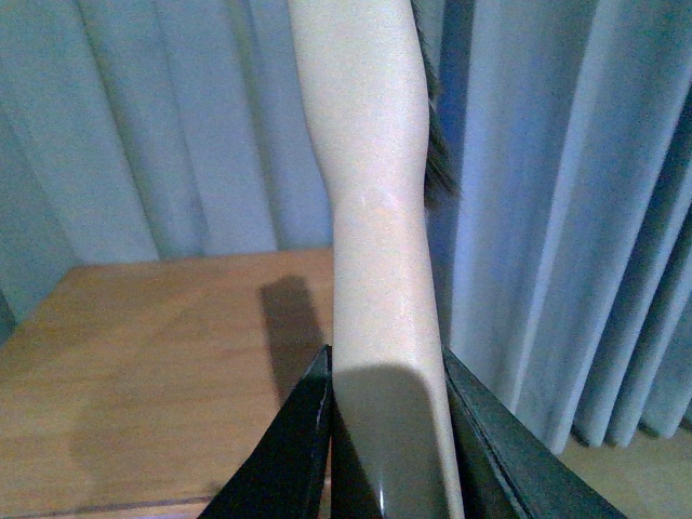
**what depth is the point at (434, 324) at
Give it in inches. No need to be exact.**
around 4 inches

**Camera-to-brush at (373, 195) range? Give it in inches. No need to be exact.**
around 4 inches

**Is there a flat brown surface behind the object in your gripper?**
Yes, there is a flat brown surface behind it.

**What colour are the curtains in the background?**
The curtains are light blue.

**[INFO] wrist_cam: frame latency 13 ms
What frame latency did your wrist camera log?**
13 ms

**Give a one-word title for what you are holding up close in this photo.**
Brush

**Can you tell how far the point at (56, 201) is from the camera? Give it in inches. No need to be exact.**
around 25 inches

